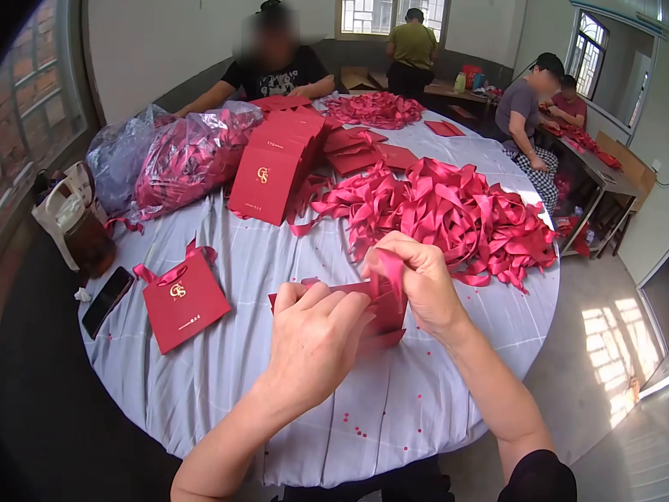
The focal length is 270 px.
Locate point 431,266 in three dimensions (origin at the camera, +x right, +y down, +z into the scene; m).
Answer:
(0.089, 0.014, 0.232)

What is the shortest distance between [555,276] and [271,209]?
600 millimetres

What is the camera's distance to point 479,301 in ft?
1.249

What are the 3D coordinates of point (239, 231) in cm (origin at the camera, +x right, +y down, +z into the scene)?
(-18.9, -3.8, 50.3)

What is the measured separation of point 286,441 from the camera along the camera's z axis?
260 millimetres

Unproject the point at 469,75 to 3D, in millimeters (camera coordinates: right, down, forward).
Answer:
(1565, -2150, 2362)

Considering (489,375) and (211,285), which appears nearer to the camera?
(489,375)

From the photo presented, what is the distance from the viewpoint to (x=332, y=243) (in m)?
0.475

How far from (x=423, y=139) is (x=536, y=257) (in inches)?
21.74

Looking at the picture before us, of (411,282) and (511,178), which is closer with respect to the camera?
(411,282)

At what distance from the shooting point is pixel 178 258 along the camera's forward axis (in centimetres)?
45.7

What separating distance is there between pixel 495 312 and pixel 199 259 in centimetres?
51.0

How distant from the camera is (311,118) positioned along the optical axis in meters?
0.568

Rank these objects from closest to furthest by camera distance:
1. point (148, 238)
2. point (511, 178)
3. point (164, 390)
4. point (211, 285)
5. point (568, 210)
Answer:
point (164, 390)
point (211, 285)
point (148, 238)
point (511, 178)
point (568, 210)

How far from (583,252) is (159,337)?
7.239 ft

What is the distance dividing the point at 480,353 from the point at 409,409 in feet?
0.413

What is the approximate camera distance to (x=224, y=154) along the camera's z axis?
0.541 m

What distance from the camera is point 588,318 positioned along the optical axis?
3.621 ft

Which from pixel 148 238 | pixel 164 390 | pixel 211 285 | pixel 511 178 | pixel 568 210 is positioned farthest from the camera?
pixel 568 210

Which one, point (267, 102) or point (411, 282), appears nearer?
point (411, 282)

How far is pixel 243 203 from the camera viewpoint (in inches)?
20.65

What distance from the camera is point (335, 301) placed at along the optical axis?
0.716 ft

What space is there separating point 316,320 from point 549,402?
4.747 feet
